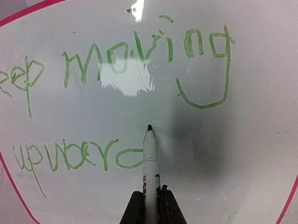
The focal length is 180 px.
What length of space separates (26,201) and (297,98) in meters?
0.331

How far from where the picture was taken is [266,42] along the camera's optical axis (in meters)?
0.106

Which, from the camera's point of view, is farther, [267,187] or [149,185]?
[267,187]

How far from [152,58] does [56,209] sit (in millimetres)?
210

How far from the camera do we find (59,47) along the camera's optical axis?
0.401 feet

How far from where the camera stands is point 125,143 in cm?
14.2

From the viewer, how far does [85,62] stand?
124 mm

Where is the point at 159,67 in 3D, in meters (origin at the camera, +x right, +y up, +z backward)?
(0.007, 0.030, -0.120)

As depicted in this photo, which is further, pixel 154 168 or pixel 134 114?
pixel 134 114

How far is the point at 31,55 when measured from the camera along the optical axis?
12.6cm

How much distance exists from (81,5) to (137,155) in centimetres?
12.4

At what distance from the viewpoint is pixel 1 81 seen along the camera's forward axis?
0.137 metres

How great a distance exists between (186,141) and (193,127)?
0.042 ft

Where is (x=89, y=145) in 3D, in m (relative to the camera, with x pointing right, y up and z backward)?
(-0.050, -0.029, -0.147)

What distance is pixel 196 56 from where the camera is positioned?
115 millimetres

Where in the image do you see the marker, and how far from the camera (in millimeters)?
(150, 157), 111 millimeters

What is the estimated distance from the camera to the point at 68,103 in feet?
0.448

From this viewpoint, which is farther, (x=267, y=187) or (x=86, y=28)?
(x=267, y=187)
